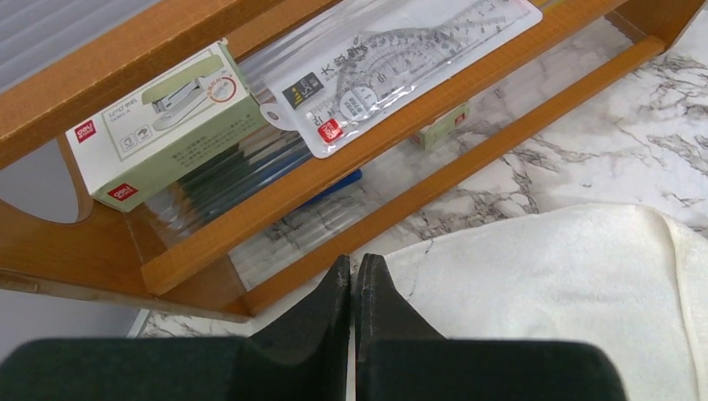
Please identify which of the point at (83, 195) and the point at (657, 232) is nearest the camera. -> The point at (83, 195)
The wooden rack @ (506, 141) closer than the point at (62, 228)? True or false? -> False
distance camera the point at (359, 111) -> 261mm
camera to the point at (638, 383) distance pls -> 314mm
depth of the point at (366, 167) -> 424mm
